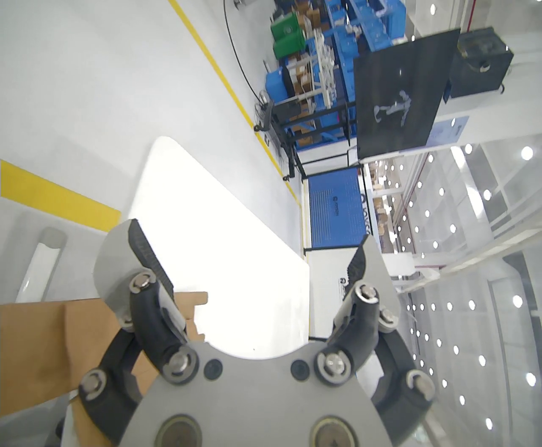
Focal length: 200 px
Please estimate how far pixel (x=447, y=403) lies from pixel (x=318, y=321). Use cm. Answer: 452 cm.
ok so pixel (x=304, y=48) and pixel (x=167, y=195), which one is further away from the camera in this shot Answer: Pixel (x=304, y=48).
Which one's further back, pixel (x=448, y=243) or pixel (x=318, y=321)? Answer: Pixel (x=448, y=243).
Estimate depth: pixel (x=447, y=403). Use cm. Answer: 423 cm.
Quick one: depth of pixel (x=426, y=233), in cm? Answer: 436 cm.
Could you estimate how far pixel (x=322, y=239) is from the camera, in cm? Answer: 365 cm.
